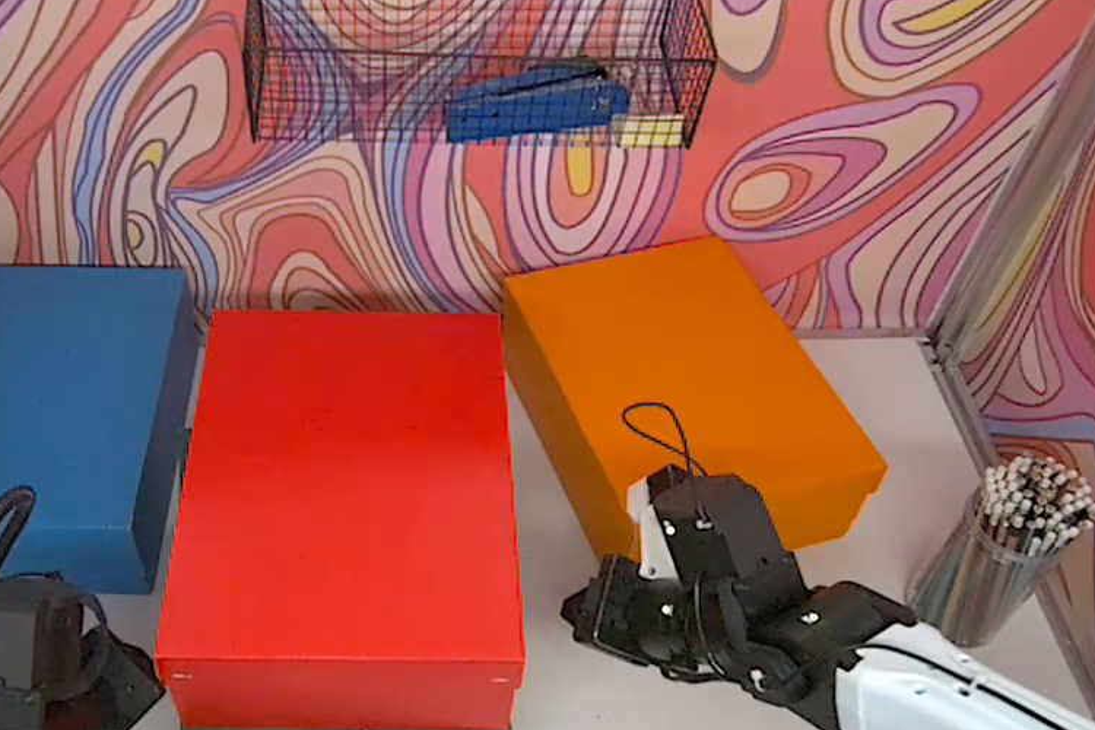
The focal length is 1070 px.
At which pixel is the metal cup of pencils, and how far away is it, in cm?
(1028, 508), 85.5 cm
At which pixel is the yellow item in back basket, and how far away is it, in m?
(637, 130), 0.859 m
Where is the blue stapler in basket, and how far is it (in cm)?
(562, 95), 87.8 cm
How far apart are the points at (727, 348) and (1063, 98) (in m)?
0.39
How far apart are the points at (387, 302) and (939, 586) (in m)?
0.64
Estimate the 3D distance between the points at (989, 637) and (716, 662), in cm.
44.3
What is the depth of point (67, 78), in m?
1.02
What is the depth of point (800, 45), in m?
1.01
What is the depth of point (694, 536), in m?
0.67
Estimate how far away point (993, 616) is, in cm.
95.0
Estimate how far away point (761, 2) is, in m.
0.98
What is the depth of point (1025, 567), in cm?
88.7
